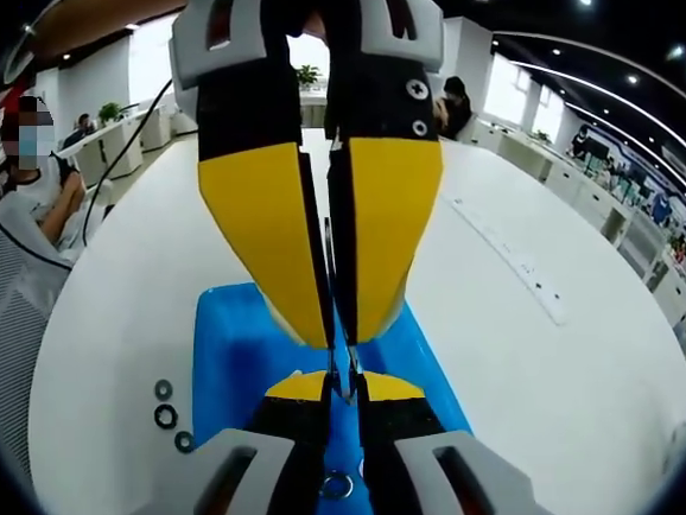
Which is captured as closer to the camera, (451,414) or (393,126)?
(393,126)

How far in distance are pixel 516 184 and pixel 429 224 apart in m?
0.471

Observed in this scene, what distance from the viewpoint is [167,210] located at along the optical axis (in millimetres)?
296

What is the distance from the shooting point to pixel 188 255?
232 mm

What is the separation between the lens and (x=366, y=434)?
0.065 meters

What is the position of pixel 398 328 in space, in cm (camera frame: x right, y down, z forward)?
(3.3, 4.2, 14.4)

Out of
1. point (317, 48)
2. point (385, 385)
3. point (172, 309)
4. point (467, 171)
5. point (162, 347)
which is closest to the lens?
point (385, 385)

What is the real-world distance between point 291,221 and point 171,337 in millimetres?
182

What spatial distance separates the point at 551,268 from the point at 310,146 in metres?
0.539

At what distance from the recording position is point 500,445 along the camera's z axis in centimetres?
11.4

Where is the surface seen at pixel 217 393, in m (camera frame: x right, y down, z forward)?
(-0.071, 0.076, 0.114)

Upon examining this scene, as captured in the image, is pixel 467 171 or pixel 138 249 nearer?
pixel 138 249

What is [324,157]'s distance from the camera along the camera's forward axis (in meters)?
0.489

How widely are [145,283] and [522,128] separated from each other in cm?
601.3

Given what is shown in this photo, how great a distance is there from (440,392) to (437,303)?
12.2cm

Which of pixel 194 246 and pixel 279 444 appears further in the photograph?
pixel 194 246

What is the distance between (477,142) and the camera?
2.761 metres

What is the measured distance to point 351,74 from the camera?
4.6 centimetres

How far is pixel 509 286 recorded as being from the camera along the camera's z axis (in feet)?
0.795

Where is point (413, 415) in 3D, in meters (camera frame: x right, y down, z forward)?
(0.023, 0.053, 0.069)

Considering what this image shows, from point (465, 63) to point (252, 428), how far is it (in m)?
4.781

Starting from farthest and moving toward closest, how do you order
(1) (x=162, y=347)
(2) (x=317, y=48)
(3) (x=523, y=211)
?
(2) (x=317, y=48)
(3) (x=523, y=211)
(1) (x=162, y=347)

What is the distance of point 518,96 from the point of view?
11.039 feet
